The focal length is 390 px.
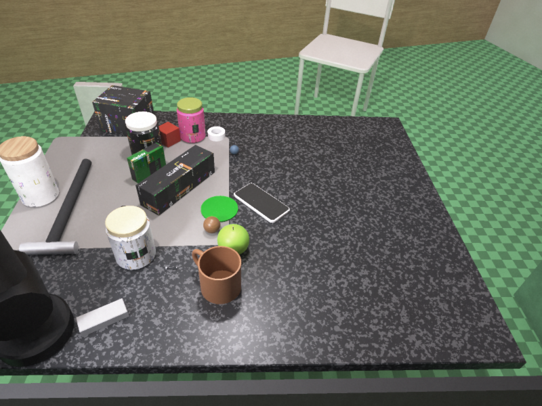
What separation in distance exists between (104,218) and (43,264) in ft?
0.538

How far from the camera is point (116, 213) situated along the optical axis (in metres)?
0.788

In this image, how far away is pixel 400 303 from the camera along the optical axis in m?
0.802

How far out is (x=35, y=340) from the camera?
0.669 meters

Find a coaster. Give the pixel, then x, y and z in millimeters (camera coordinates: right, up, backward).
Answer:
[219,208], at (-127, -13, -974)

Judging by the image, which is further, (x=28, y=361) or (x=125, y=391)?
(x=28, y=361)

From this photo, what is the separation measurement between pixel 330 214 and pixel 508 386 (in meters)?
0.516

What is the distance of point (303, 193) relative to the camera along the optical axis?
1.035 meters

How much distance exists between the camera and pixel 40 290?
0.611 meters

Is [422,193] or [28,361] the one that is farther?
[422,193]

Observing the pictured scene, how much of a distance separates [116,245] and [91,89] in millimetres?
1674

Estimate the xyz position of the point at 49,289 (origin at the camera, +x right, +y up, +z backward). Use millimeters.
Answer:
(-443, -174, -784)

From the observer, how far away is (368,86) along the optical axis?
270.6cm

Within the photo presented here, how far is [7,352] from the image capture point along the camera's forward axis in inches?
25.66

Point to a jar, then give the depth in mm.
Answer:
(28, 171), 878 mm

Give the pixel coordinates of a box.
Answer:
(175, 179)

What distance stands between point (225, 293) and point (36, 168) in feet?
1.733

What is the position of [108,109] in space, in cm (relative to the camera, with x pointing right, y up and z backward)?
(-47.5, 27.2, -114.0)

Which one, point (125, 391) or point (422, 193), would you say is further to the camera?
point (422, 193)

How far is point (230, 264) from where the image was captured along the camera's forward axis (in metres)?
0.814
